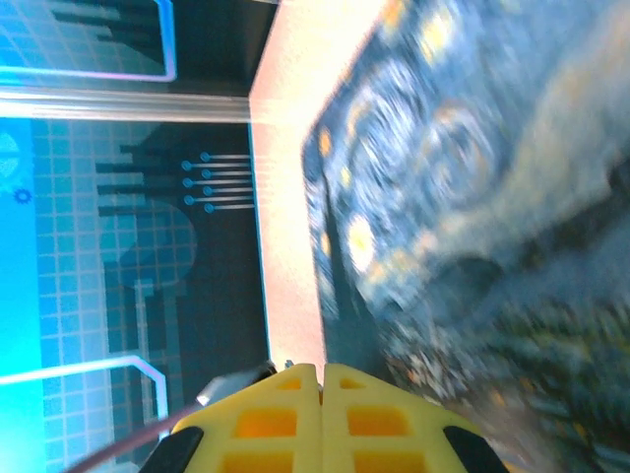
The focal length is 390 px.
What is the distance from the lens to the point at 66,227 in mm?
724

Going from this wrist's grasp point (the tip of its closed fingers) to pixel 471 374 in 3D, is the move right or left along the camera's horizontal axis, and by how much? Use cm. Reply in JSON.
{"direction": "right", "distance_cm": 3.7}

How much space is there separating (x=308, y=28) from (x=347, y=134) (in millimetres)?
318

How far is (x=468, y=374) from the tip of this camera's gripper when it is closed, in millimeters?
37

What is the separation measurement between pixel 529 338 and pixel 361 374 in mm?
35

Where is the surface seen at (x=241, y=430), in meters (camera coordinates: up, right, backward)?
(-0.034, -0.014, -0.070)

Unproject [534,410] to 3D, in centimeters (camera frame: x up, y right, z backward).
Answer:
(-3.5, 4.5, -7.9)

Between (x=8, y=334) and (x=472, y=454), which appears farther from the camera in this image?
(x=8, y=334)

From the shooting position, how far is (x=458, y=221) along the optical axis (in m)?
0.096

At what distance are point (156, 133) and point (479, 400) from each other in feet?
2.717

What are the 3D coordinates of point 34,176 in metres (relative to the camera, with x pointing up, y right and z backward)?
(0.119, -0.528, -0.715)

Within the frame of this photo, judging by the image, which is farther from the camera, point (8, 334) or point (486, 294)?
point (8, 334)

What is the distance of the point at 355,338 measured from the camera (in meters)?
0.158

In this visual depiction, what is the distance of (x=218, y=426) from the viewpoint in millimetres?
65

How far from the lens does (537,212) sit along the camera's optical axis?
0.246 ft

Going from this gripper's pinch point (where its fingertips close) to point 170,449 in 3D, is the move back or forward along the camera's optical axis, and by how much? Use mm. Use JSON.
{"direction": "back", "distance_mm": 35}

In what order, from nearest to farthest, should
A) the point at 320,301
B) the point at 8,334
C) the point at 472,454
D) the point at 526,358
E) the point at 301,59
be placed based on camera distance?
1. the point at 472,454
2. the point at 526,358
3. the point at 320,301
4. the point at 301,59
5. the point at 8,334

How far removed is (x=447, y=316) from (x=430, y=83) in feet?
0.206

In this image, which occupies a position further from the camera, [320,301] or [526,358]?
[320,301]

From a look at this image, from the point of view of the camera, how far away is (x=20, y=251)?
697 millimetres

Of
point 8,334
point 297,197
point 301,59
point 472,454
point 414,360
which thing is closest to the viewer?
point 472,454

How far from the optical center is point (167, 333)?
29.98 inches

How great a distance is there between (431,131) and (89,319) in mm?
790

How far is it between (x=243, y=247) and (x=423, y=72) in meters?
0.747

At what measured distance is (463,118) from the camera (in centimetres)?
9.2

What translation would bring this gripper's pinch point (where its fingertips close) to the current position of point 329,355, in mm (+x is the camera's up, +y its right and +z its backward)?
(-22, 5, -96)

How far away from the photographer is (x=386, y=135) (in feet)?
0.414
